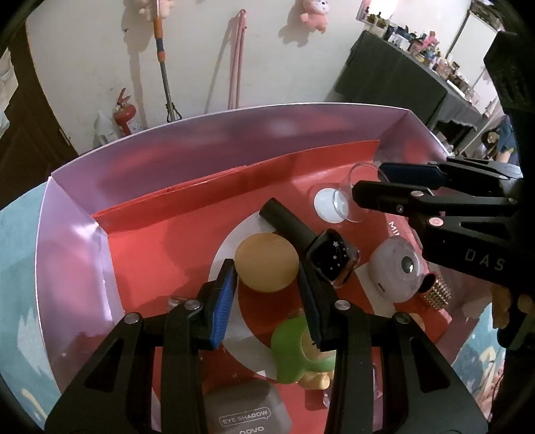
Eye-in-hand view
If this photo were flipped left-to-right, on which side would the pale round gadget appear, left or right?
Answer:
left
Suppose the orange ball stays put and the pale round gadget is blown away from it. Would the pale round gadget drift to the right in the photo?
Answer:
yes
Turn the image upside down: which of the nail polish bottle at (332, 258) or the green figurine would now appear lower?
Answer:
the nail polish bottle
